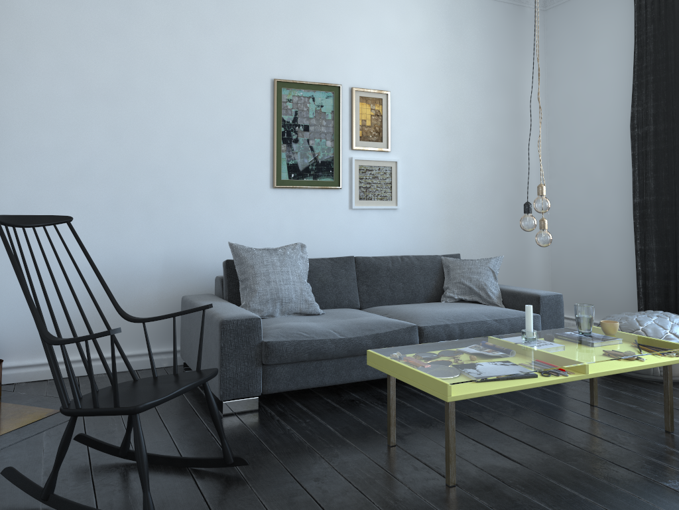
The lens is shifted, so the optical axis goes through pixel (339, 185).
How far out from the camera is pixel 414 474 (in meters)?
2.26

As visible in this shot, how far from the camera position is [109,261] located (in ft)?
12.5

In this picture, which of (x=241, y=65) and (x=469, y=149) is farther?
(x=469, y=149)

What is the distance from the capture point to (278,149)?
434cm

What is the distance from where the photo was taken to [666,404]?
2.72 meters

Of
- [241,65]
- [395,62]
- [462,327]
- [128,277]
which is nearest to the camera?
[462,327]

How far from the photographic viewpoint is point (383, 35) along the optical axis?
4.80m

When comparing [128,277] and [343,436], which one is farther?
[128,277]

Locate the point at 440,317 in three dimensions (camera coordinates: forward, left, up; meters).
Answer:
(3.59, -0.62, -0.81)

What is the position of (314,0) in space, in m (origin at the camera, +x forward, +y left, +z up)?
(4.55, 0.19, 1.43)

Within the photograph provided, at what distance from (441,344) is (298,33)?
7593 mm

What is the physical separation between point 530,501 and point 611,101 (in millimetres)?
3767

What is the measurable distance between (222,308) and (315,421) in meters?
0.81

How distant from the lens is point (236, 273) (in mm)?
3768

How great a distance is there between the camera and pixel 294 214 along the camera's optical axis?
14.4 ft

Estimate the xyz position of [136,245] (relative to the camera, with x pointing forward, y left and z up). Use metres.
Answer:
(3.87, 1.35, -0.40)

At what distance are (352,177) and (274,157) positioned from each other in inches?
26.0

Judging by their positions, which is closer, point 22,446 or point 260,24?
point 22,446

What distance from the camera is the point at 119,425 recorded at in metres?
2.81

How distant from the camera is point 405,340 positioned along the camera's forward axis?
3.36 m

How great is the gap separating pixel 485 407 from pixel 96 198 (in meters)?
2.67

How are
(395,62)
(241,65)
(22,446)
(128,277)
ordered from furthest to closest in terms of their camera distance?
1. (395,62)
2. (241,65)
3. (128,277)
4. (22,446)

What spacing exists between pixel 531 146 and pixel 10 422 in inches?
179
